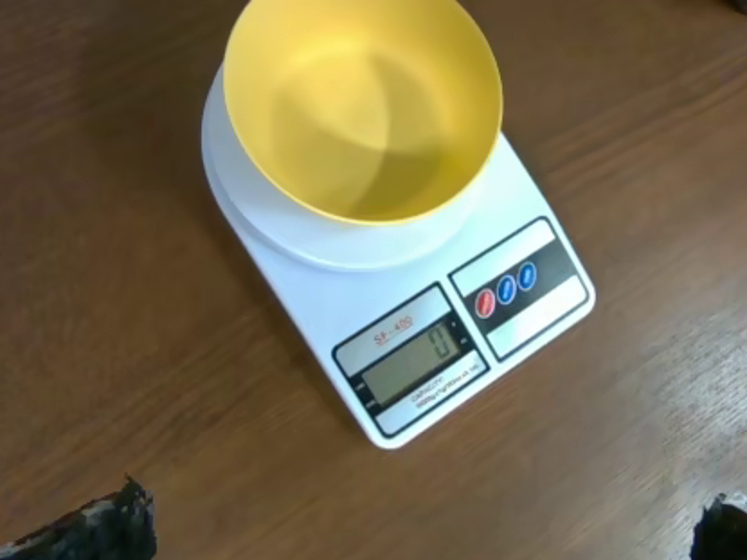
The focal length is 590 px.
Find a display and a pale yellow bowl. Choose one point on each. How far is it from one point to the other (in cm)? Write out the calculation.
Display: pixel (414, 352), depth ≈ 30.7 cm
Pale yellow bowl: pixel (362, 108), depth ≈ 29.2 cm
Gap in the image plane ≈ 12.5 cm
Depth gap = 30.7 - 29.2 = 1.5 cm
Distance = sqrt(gap in the image plane^2 + depth gap^2) = sqrt(12.5^2 + 1.5^2) = 12.6 cm
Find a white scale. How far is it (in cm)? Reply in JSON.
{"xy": [450, 343], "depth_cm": 31.3}
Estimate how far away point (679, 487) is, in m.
0.352
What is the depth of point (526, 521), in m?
0.329
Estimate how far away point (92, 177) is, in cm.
30.2
